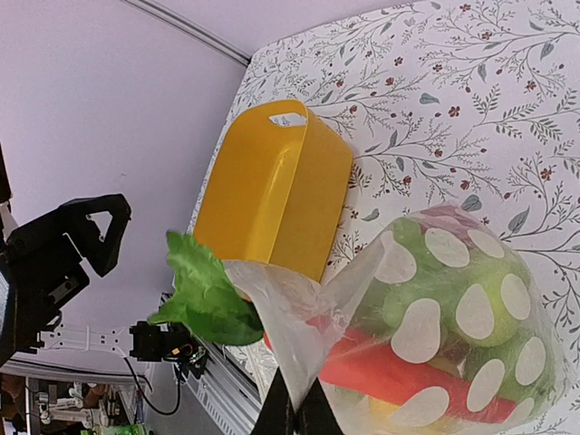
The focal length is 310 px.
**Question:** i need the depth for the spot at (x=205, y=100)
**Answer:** About 31.8 in

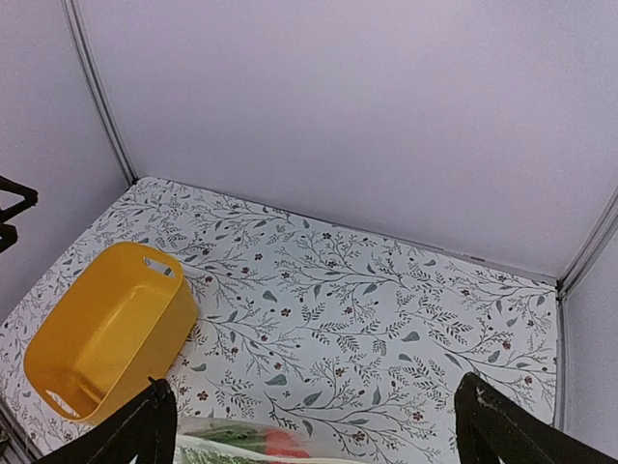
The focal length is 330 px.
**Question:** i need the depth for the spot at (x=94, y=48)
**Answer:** About 25.0 in

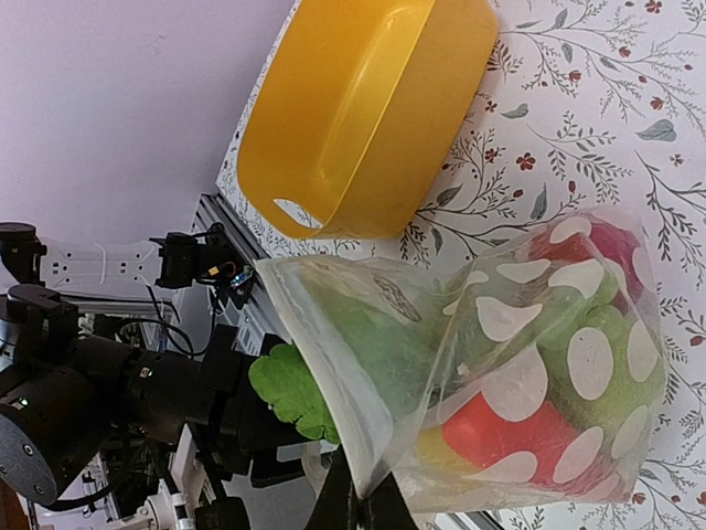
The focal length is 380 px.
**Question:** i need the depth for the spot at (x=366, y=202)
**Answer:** About 12.0 in

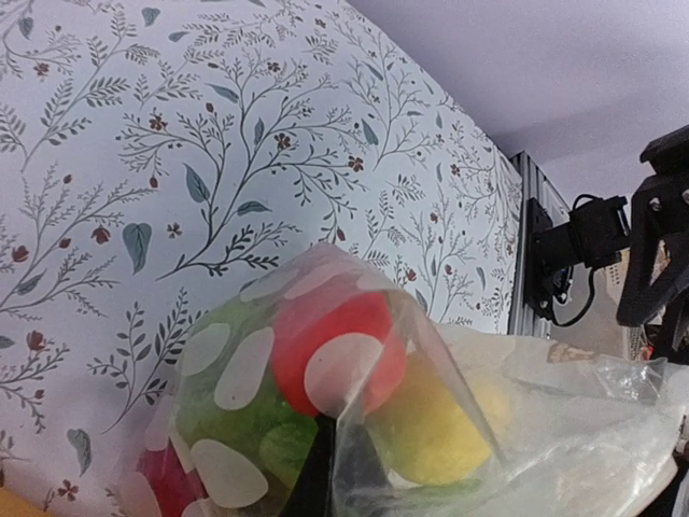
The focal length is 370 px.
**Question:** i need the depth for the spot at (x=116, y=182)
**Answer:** About 8.3 in

